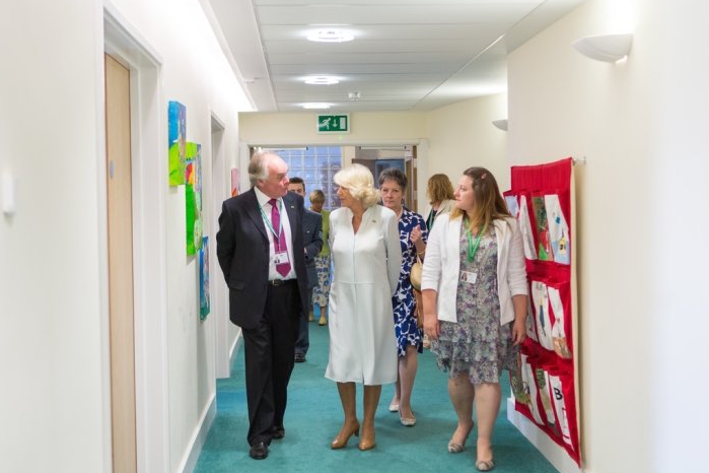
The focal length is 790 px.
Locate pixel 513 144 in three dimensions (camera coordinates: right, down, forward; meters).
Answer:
(0.96, -0.55, 4.75)

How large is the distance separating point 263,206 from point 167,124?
3.04 feet

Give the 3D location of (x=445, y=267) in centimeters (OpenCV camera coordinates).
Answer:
(45, 15, 392)

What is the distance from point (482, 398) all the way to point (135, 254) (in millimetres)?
1853

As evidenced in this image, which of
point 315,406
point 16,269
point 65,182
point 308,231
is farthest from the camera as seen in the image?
point 308,231

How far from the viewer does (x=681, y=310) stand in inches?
101

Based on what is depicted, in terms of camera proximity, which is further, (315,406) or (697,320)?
(315,406)

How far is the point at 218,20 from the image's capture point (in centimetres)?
419

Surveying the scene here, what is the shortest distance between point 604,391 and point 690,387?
85 cm

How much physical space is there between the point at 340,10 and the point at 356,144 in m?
5.83

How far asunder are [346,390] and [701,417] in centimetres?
216

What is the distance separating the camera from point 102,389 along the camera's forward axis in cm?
220

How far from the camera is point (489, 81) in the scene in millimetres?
6770

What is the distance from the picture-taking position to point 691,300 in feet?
8.13

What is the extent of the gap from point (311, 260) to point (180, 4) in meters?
1.62

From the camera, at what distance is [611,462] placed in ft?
10.7

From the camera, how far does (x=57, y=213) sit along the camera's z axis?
183 cm

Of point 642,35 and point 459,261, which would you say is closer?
point 642,35

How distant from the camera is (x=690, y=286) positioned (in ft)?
8.14

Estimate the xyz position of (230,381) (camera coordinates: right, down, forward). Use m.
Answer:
(-0.94, 1.09, 5.99)

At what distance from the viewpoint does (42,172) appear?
173cm

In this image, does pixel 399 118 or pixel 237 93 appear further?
pixel 399 118

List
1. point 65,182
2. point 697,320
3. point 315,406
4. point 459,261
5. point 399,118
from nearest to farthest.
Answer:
point 65,182 → point 697,320 → point 459,261 → point 315,406 → point 399,118
